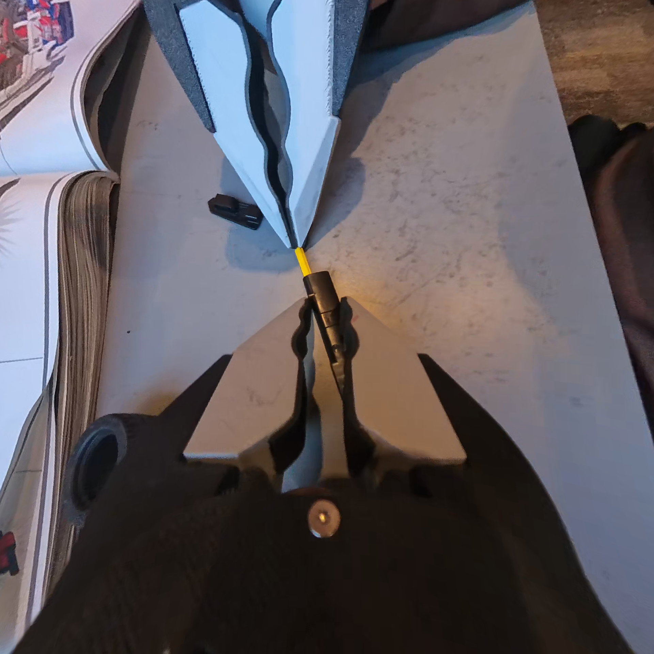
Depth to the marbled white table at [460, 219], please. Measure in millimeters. About 162 millimeters
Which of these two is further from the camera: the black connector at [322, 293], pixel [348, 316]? The black connector at [322, 293]
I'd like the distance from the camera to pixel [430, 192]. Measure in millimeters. About 167 millimeters
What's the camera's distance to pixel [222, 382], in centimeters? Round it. About 8 centimeters
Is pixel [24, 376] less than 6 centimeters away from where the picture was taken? No
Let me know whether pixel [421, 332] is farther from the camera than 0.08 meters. Yes
